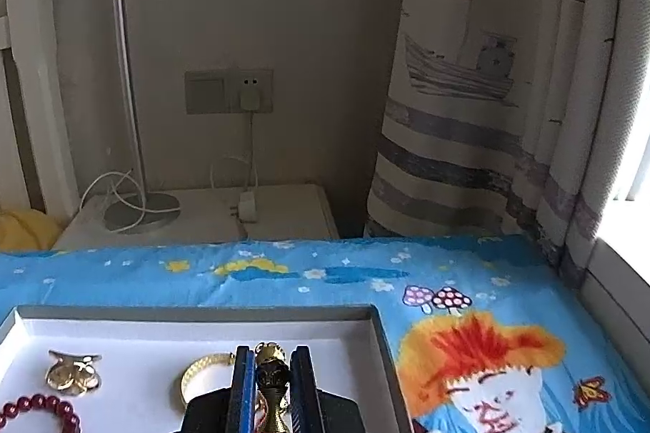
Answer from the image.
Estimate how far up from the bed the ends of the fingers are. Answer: The drop is 13.5 centimeters.
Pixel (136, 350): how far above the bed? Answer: It's 0.0 centimeters up.
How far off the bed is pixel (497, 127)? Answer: Its height is 8.6 centimeters.
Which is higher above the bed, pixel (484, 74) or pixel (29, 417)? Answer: Pixel (484, 74) is higher.
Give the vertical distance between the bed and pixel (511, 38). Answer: Its height is 21.3 centimeters.
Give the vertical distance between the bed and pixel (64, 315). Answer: Its height is 1.8 centimeters.
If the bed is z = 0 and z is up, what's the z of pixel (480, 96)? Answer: Its height is 12.6 centimeters.
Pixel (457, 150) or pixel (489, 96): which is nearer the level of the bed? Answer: It's pixel (457, 150).
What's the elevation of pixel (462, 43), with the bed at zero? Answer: Its height is 19.4 centimeters.
